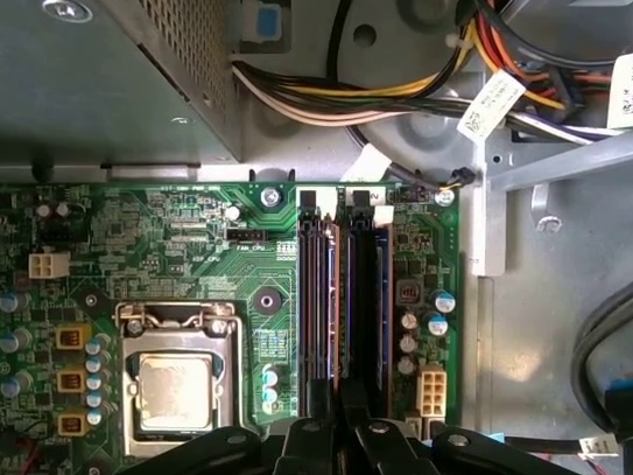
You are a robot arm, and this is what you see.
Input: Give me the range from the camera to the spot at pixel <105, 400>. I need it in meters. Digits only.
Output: 0.188
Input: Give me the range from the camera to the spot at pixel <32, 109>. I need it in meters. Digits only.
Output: 0.112
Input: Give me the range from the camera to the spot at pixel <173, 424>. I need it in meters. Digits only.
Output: 0.187
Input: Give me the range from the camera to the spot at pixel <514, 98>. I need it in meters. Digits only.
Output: 0.166
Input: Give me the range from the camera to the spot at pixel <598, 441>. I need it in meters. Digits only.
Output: 0.178
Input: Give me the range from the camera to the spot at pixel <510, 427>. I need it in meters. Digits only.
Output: 0.212
